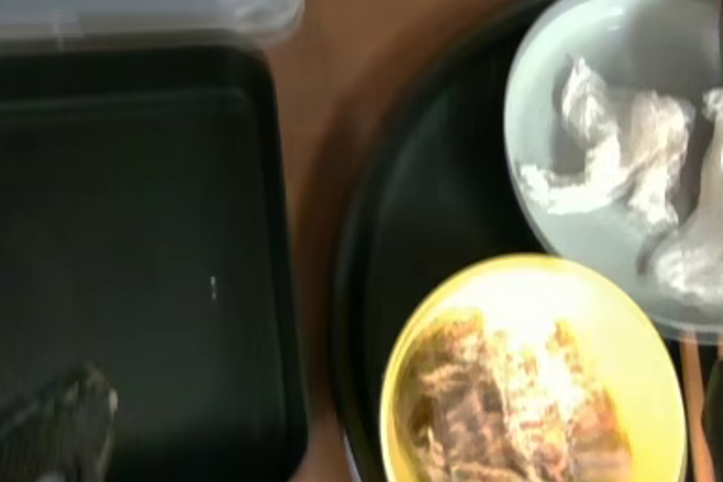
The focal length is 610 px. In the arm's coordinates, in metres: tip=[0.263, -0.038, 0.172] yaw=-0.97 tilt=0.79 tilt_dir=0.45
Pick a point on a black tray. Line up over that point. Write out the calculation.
Black tray: at (53, 226)
Spot straight below the gripper: (347, 387)
Gap right in the picture ≈ -0.130 m
Gap up in the picture ≈ 0.064 m
Picture right, in the arm's axes = (cos(yaw), sin(yaw)) = (cos(-0.97), sin(-0.97)) = (0.565, -0.825)
Picture up, in the arm's axes = (-sin(yaw), cos(yaw)) = (0.825, 0.565)
Move = gap right × picture right + gap up × picture up = -0.130 × (0.565, -0.825) + 0.064 × (0.825, 0.565) = (-0.021, 0.143) m
Target = tip + move = (0.263, -0.038) + (-0.021, 0.143) = (0.242, 0.105) m
Distance to move = √((-0.021)² + 0.143²) = 0.145 m
Lined up before the move (within 0.02 m)? 0.145 ≥ 0.02, so no
